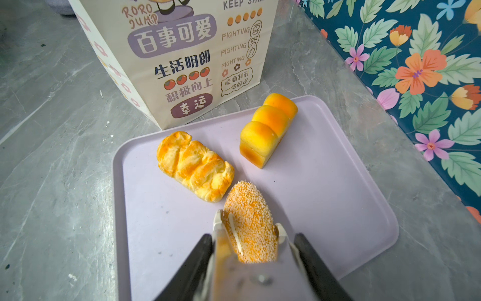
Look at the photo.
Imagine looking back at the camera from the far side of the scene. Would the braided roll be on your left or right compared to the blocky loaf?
Right.
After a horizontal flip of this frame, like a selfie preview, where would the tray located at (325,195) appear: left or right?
Left.
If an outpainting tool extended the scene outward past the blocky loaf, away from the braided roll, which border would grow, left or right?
Right.
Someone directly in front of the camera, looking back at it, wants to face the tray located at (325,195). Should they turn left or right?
Left.
